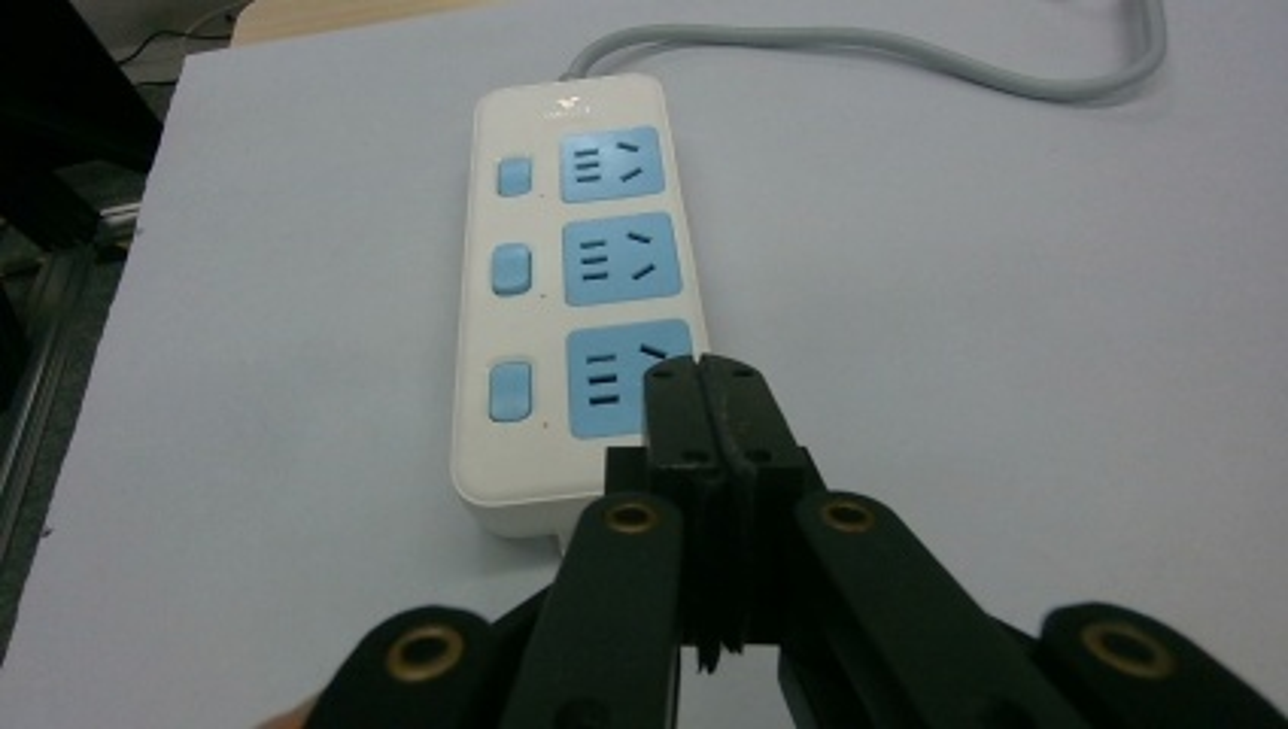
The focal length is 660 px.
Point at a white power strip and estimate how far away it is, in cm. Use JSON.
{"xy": [578, 284], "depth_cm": 19.4}
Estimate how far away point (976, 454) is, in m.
0.190
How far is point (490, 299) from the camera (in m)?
0.194
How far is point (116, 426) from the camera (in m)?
0.212
